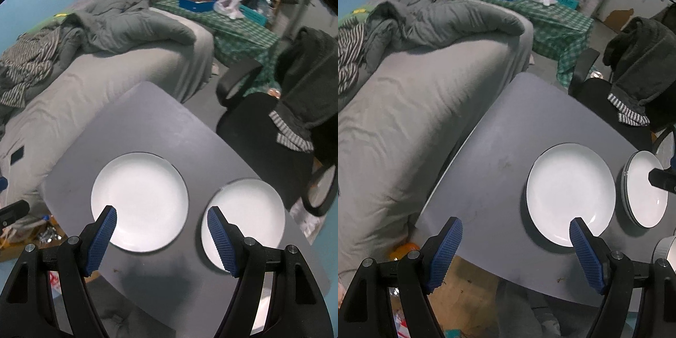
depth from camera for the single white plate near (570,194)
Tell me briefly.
About 11.5 in.
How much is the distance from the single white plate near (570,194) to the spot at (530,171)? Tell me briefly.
That's roughly 3.6 in.
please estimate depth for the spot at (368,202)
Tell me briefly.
17.8 in.
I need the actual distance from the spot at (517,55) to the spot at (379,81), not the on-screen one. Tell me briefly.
Estimated: 28.1 in.
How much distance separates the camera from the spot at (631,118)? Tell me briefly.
That's 24.5 in.
